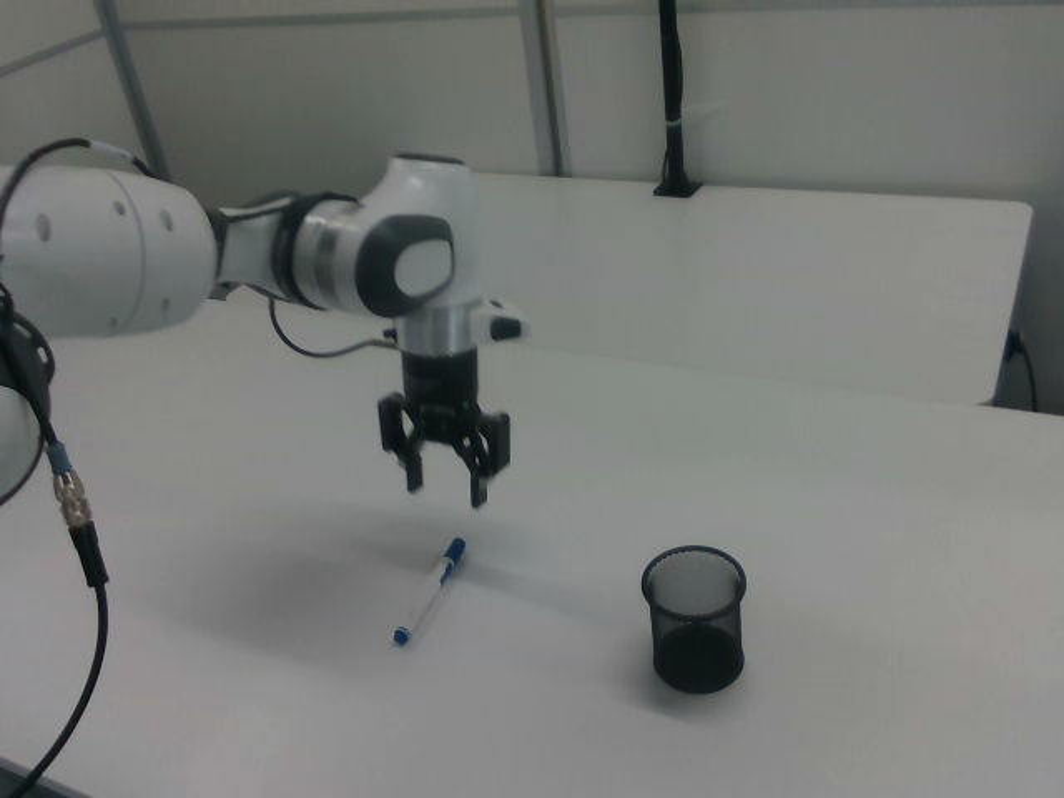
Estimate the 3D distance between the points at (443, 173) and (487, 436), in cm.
25.4
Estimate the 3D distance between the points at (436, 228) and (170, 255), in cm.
27.1
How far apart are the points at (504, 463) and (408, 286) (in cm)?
23.7
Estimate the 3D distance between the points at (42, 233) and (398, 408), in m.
0.483
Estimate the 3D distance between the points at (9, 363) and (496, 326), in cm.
48.9
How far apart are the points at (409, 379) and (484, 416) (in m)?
0.081
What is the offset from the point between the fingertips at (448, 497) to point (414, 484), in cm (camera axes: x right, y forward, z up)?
-3.5, 0.6, 1.3
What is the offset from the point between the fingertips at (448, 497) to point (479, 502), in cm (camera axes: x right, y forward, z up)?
3.4, -2.8, -0.2
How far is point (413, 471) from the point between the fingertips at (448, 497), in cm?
4.5
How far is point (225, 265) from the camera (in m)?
0.834
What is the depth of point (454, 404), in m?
0.969
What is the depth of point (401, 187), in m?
0.861
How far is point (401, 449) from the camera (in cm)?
104.2
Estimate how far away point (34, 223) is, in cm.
57.6
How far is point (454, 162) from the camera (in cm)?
88.8
